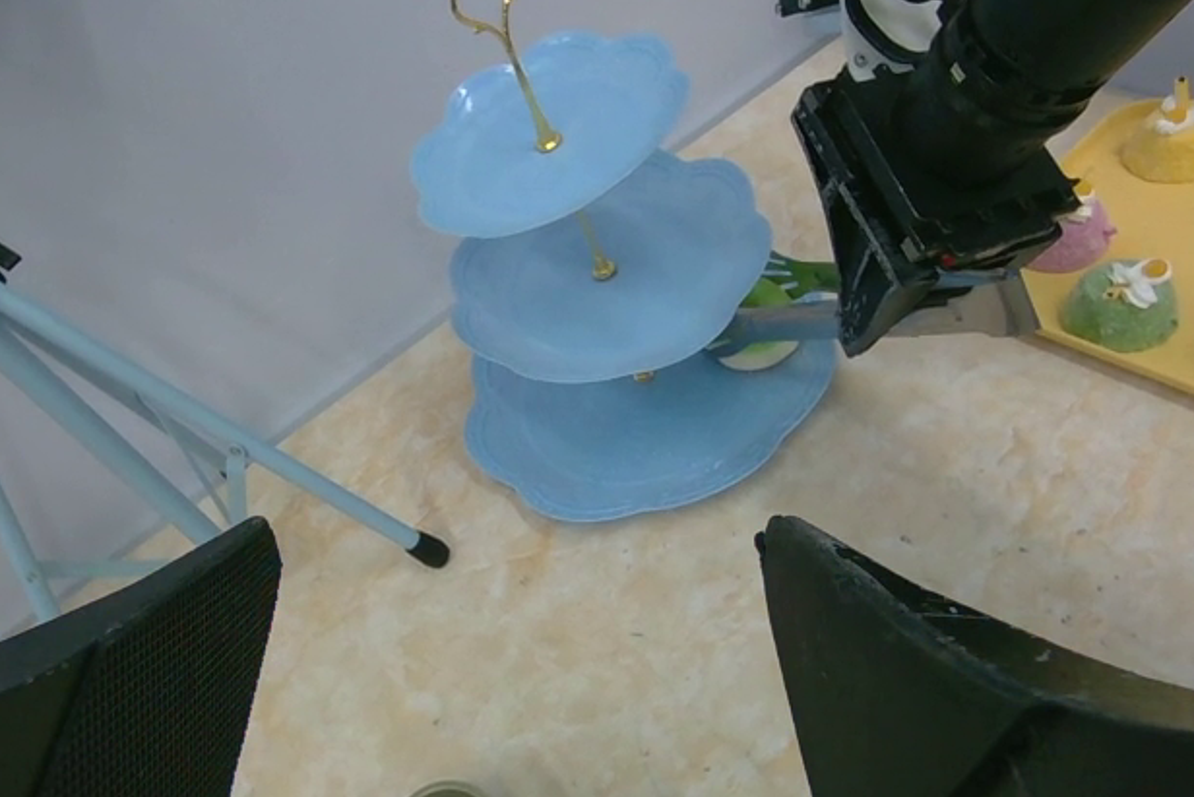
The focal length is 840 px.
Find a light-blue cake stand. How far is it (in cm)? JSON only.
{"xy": [617, 427], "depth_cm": 57.3}
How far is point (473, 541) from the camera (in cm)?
56.5
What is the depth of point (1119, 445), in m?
0.447
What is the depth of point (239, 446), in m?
0.483
